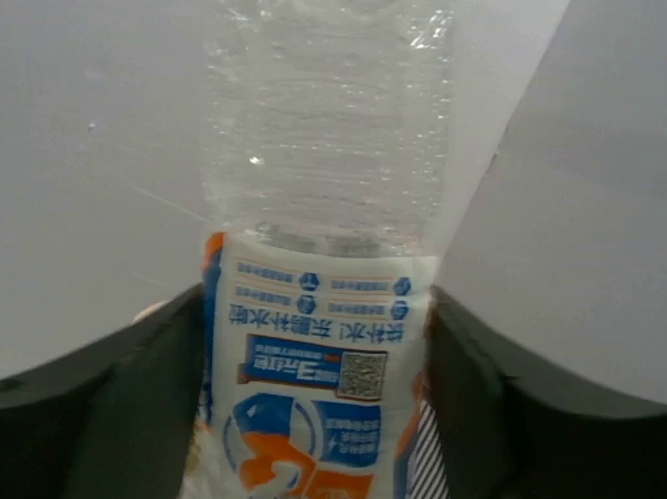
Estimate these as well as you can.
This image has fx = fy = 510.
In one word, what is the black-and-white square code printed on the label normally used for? Scanning
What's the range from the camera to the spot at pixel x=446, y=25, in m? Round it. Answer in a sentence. The range from the camera to the spot at pixel x=446, y=25 is 0.53m.
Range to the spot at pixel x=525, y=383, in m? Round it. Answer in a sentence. The estimated depth of the spot at pixel x=525, y=383 from the camera is 0.08m.
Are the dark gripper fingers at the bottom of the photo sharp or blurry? Blurry, out of focus
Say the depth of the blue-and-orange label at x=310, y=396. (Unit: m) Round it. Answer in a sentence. The blue-and-orange label at x=310, y=396 has a depth from the camera of 0.12m.
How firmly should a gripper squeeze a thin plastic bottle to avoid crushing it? Gently, with light pressure
